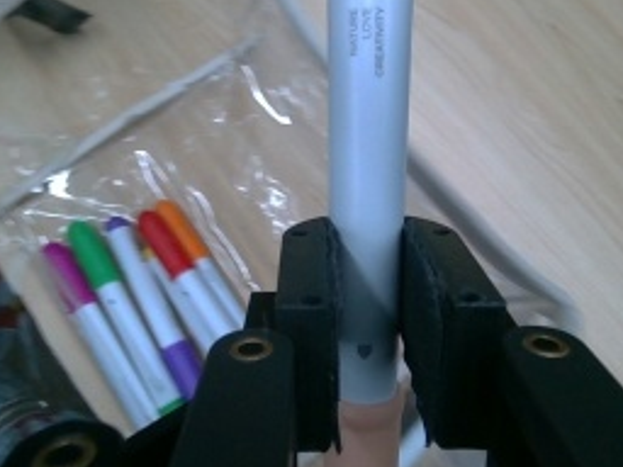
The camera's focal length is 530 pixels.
**From the camera, how far is the peach-capped marker located at (x=366, y=115) (cm)? Answer in JSON.**
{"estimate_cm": 9.6}

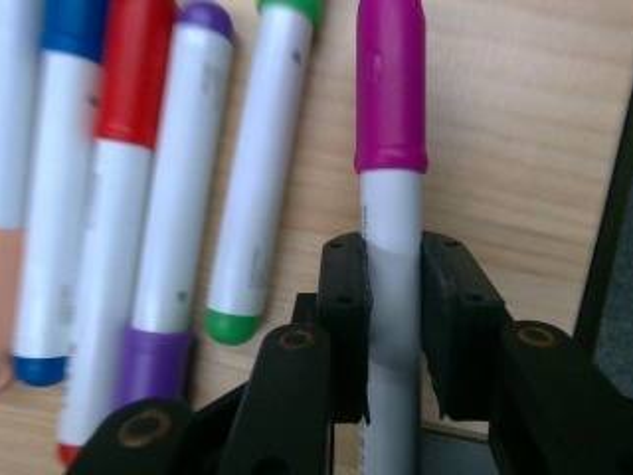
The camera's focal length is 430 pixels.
**From the camera, how far is the spot at (x=127, y=131) (cm)? Answer in JSON.**
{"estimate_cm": 11.7}

